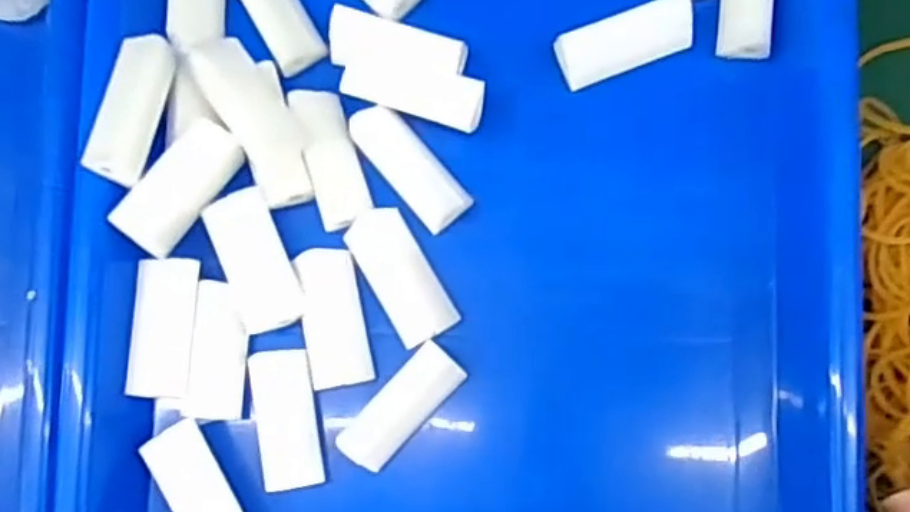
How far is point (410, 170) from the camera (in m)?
0.27
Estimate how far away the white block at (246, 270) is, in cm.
27.2
